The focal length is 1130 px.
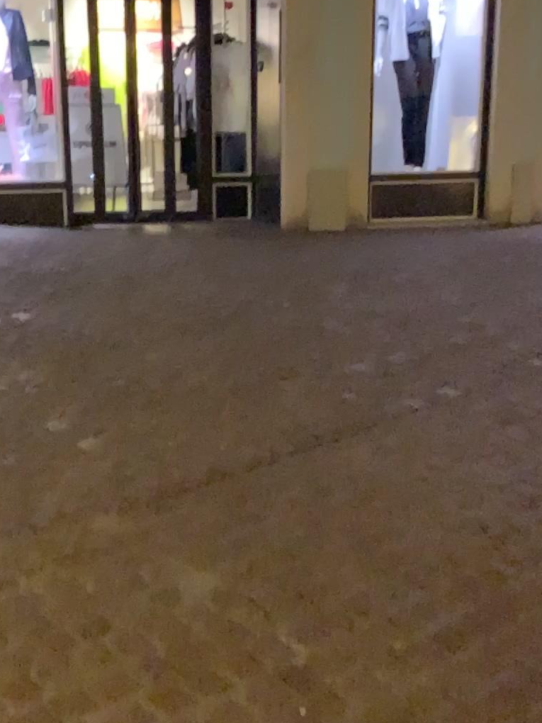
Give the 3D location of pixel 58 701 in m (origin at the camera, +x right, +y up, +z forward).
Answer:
(-0.43, -0.69, 2.29)

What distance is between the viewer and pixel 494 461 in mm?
3688

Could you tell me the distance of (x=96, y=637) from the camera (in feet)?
8.33

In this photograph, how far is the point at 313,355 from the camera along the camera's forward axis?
463cm

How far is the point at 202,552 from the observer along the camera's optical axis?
2.98m

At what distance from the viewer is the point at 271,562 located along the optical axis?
2951 millimetres

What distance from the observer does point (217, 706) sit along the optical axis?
2.32m

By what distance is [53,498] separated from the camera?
10.6 feet

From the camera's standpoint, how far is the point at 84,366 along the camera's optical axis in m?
4.35

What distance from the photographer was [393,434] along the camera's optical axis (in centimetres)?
385
